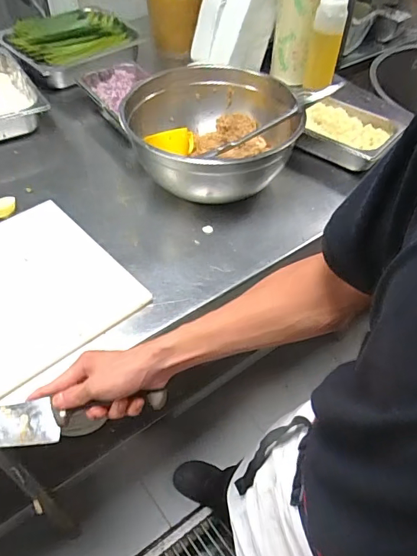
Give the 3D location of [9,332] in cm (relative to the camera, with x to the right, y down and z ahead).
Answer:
(-29.8, 8.6, 67.3)

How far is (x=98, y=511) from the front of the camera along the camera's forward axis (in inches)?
49.81

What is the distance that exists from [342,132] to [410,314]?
85.2 centimetres

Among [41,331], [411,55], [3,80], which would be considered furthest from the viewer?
[411,55]

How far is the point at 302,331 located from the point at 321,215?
0.465 meters

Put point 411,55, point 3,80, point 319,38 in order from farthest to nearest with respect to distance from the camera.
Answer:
point 411,55 > point 3,80 > point 319,38

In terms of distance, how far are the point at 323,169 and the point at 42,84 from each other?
0.734 m

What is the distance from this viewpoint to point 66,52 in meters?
1.236

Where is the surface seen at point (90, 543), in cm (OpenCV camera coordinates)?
(-34.9, 78.6, 124.6)

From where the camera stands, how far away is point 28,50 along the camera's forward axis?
4.152 ft

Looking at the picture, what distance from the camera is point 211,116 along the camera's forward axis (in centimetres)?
100.2

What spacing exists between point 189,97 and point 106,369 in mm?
673

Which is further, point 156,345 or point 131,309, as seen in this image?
point 131,309

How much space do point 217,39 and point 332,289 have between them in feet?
3.243

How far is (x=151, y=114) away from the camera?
94.2 cm

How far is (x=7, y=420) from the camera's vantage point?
1.766ft

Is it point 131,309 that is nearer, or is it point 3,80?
point 131,309

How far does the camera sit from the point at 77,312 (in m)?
0.707

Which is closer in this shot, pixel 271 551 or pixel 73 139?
pixel 271 551

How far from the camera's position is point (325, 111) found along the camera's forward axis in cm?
106.6

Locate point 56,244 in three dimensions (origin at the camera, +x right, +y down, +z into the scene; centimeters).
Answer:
(-26.5, -5.4, 80.1)

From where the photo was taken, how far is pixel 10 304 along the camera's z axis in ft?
2.334

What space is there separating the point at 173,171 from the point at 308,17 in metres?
0.675
